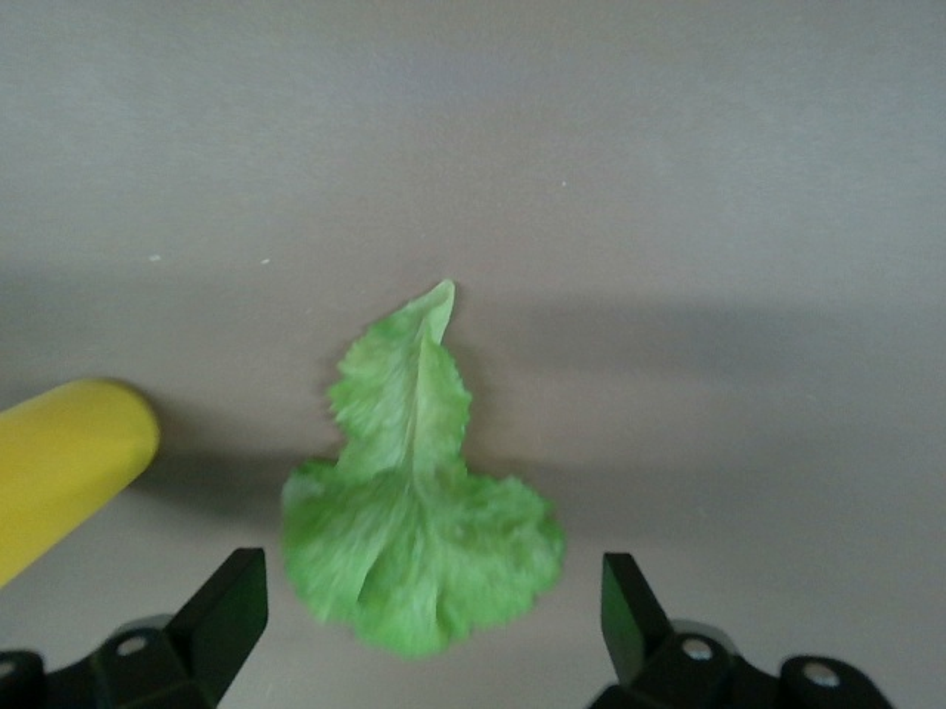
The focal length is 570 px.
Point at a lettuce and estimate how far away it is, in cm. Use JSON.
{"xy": [416, 550], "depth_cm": 25.2}
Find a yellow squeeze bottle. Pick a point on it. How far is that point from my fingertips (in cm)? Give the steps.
Where the fingertips would meet: pixel (438, 565), depth: about 16.4 cm
Yellow squeeze bottle: pixel (77, 442), depth: about 19.4 cm
Forward = object depth - fingertip depth = 19.4 - 16.4 = 3.0 cm
Right of the fingertips: about -12.6 cm
Down from the fingertips: about -3.0 cm
Distance = sqrt(forward^2 + right^2 + down^2) = sqrt(3.0^2 + (-12.6)^2 + (-3.0)^2) = 13.3 cm
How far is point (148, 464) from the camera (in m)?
0.243
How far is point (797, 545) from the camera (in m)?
0.275
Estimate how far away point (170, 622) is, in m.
0.115
